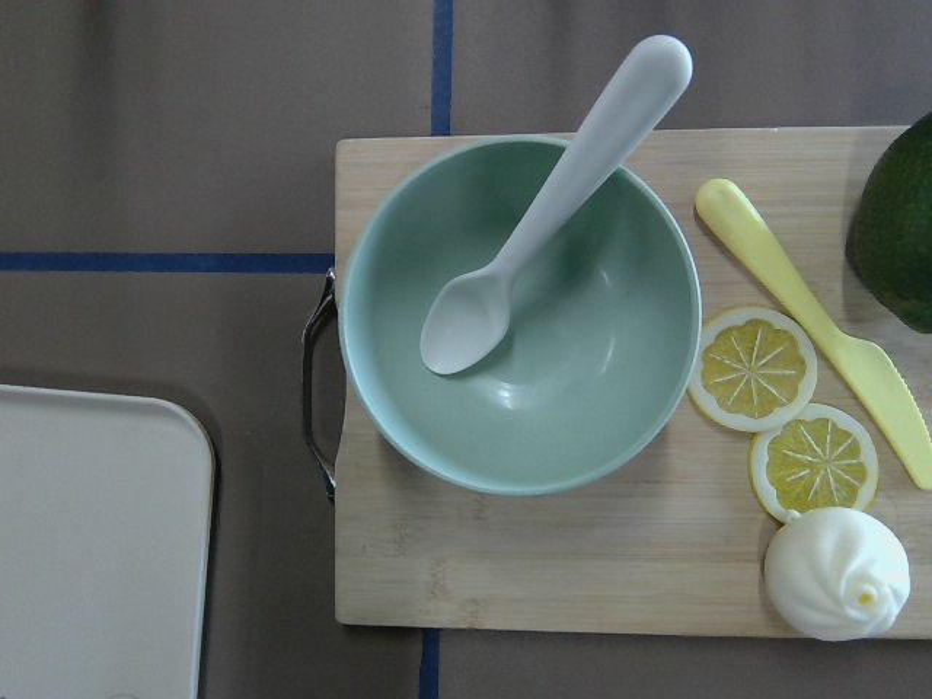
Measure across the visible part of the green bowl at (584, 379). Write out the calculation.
True size: about 13.4 cm
Edges: (519, 137), (519, 494)
Apparent size = 494 - 137 = 357 px
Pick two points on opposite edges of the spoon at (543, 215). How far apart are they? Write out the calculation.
True size: about 16.0 cm
Edges: (431, 368), (673, 38)
Apparent size = sqrt((673 - 431)^2 + (368 - 38)^2) = 409 px
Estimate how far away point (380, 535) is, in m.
0.330
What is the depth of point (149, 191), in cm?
35.6
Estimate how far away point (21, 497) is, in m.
0.360
